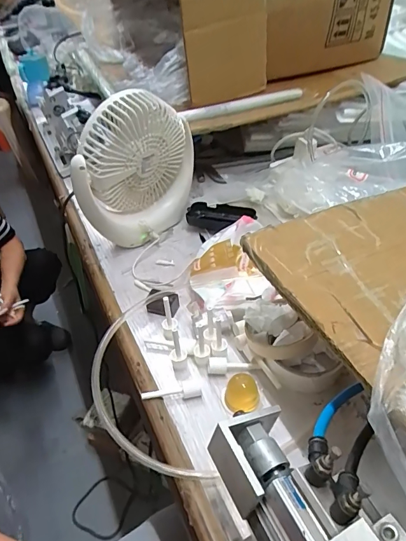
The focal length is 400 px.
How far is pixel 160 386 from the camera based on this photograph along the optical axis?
432mm

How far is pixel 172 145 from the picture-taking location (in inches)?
23.70

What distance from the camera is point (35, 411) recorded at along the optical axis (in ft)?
4.051

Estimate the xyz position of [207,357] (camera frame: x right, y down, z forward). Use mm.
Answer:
(6, 100, 451)

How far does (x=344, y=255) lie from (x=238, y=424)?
0.596 ft

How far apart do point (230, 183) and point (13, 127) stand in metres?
1.750

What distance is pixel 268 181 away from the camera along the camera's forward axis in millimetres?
678

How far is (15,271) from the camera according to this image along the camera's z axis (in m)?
1.119

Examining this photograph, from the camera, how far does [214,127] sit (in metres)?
0.689

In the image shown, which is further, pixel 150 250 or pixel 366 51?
pixel 366 51

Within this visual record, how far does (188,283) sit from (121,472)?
77.7 centimetres

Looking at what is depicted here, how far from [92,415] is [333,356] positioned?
847mm

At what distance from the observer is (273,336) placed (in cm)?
44.9

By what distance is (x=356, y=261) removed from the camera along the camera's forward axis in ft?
1.188

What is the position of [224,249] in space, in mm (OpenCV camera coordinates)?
(28, -28, 527)

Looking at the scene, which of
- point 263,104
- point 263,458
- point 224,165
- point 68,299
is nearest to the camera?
point 263,458

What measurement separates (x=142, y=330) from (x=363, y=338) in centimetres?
29.8

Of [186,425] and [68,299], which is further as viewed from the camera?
[68,299]

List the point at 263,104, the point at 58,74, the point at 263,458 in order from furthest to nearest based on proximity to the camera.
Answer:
the point at 58,74 > the point at 263,104 > the point at 263,458

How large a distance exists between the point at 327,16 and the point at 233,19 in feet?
0.662

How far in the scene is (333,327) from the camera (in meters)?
0.304

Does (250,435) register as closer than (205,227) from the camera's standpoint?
Yes

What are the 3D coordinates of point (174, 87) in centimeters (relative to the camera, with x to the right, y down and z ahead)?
(-5.0, -31.4, 69.3)
